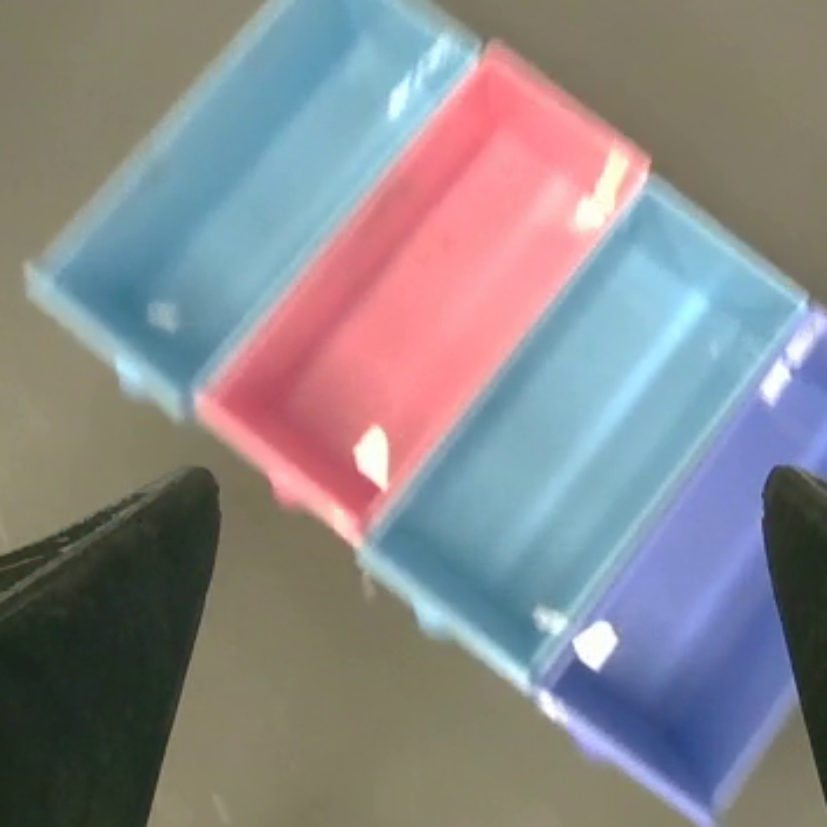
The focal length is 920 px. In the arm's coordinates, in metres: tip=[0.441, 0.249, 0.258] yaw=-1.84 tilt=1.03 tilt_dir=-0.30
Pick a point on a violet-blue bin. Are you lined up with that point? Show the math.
Violet-blue bin: at (669, 687)
Going straight down, the gripper lands at: (472, 505)
Error right in the picture ~ 0.082 m
Error up in the picture ~ -0.075 m
Picture right, in the arm's axes = (cos(yaw), sin(yaw)) = (cos(-1.84), sin(-1.84)) = (-0.266, -0.964)
Picture up, in the arm's axes = (-sin(yaw), cos(yaw)) = (0.964, -0.266)
Move = error right * picture right + error up * picture up = 0.082 * (-0.266, -0.964) + (-0.075) * (0.964, -0.266) = (-0.094, -0.059) m
Target = tip + move = (0.441, 0.249) + (-0.094, -0.059) = (0.347, 0.190) m
Length of the move = sqrt((-0.094)**2 + (-0.059)**2) = 0.111 m
Lined up (within 0.02 m)? 0.111 >= 0.02, so no
